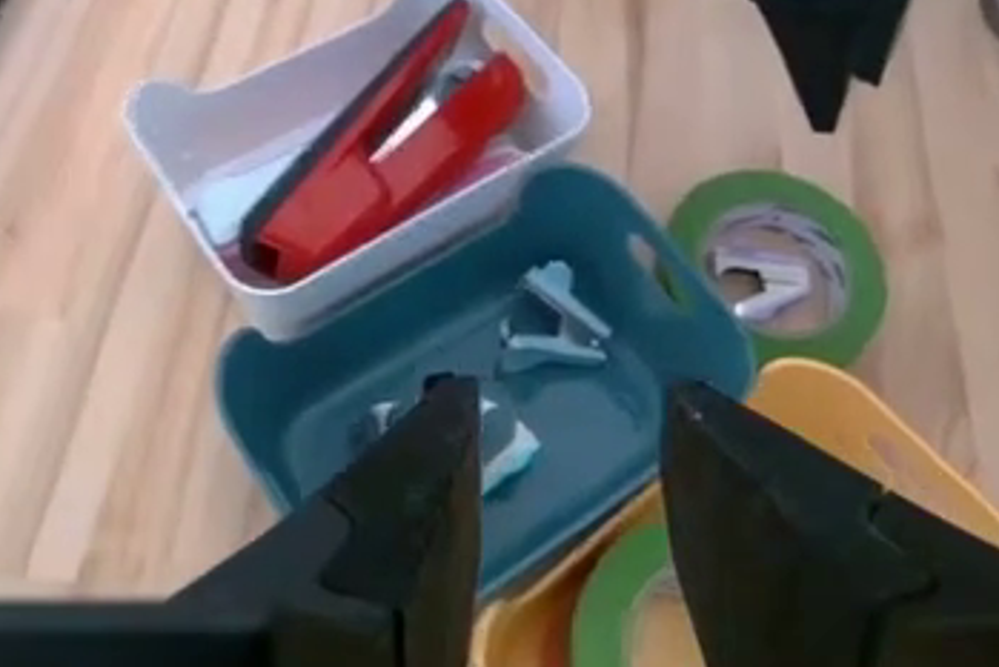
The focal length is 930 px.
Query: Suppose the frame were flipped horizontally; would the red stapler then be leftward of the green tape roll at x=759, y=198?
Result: no
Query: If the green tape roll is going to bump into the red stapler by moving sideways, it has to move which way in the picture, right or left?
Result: left
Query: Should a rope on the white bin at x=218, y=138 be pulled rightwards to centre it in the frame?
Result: yes
